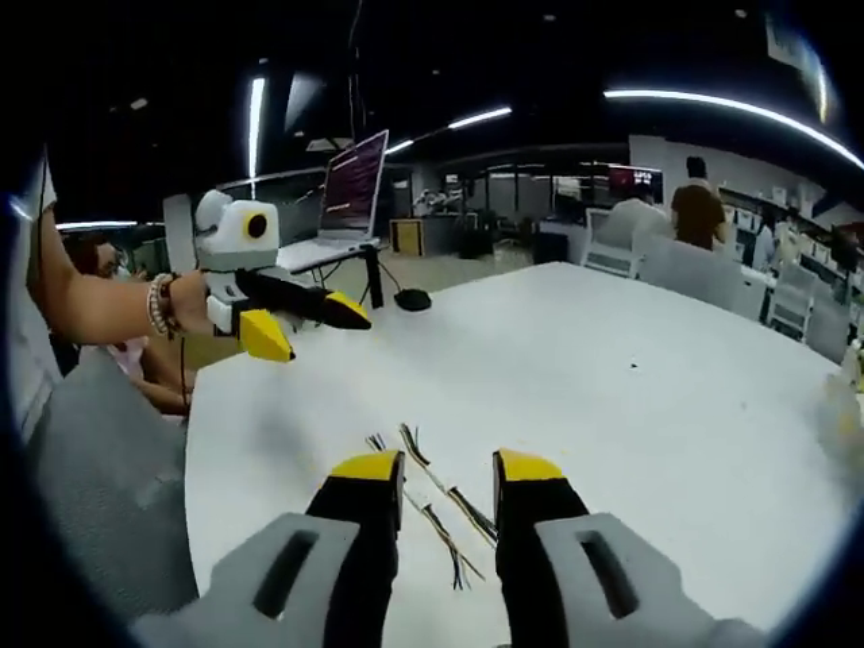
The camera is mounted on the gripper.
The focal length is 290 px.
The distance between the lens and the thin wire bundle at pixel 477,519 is 19.2 cm.
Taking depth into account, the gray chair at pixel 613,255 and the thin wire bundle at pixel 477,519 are 241.9 cm apart.
